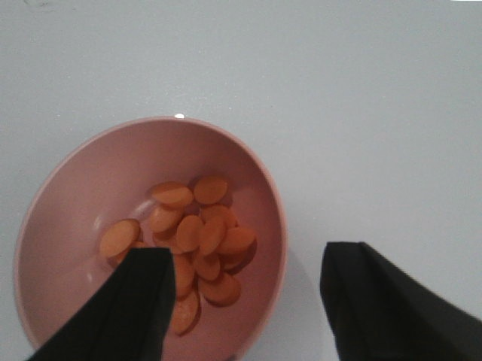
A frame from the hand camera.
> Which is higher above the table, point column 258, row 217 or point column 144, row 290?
point column 144, row 290
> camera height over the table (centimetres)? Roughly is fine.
24 cm
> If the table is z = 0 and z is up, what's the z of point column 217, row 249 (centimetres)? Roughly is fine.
2 cm
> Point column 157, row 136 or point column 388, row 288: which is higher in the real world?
point column 388, row 288
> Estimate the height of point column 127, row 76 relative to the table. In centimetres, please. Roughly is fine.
0 cm
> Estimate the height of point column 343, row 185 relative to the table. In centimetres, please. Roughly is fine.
0 cm
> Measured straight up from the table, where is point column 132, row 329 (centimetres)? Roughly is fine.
16 cm
